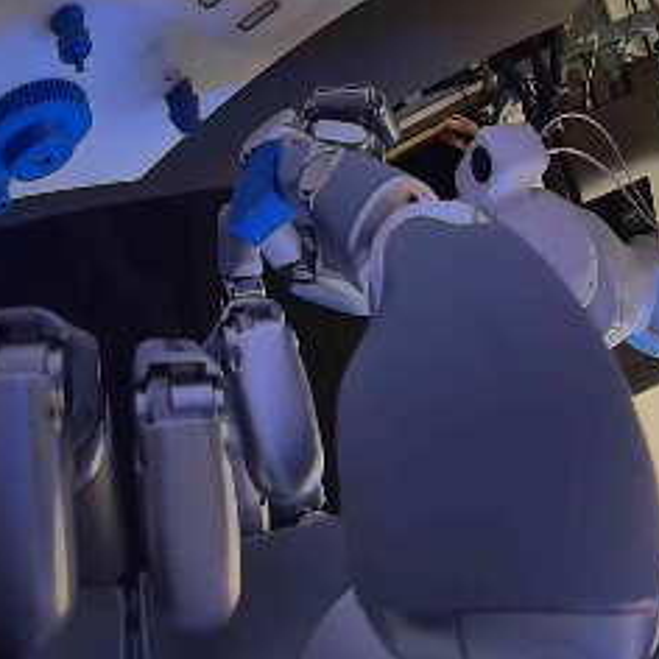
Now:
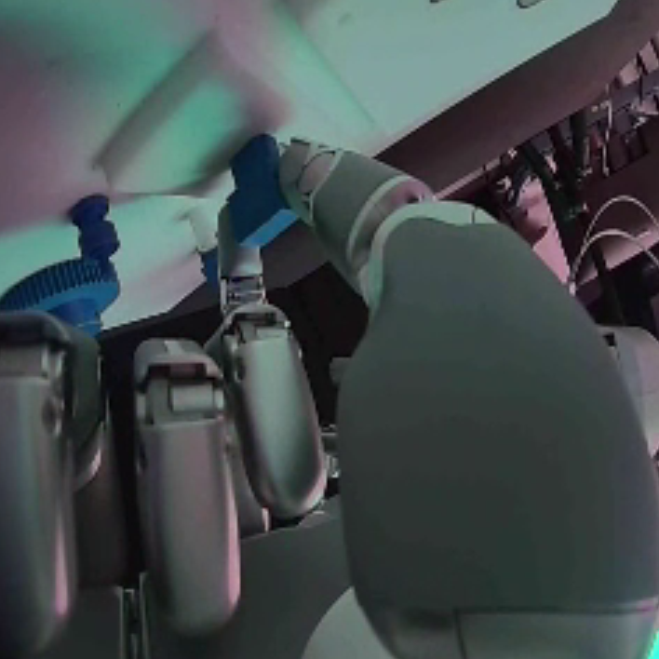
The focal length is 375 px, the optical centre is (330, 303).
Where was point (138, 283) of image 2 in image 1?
[109, 124]
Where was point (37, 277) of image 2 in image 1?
[18, 93]
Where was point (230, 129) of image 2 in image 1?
out of view
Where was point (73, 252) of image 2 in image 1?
[52, 68]
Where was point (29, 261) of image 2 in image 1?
[12, 73]
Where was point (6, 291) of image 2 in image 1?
out of view
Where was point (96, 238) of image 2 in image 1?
[72, 38]
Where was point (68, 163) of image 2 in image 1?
out of view
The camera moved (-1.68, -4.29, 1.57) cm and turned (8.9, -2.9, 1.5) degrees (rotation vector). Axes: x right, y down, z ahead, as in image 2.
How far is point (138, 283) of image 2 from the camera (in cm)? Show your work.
Match in image 1: (109, 124)
Lens distortion: too large to triangulate
Depth by eye: about 21.4 cm
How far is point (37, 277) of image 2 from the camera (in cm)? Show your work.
Match in image 1: (18, 93)
Lens distortion: too large to triangulate
Depth by eye: about 12.5 cm
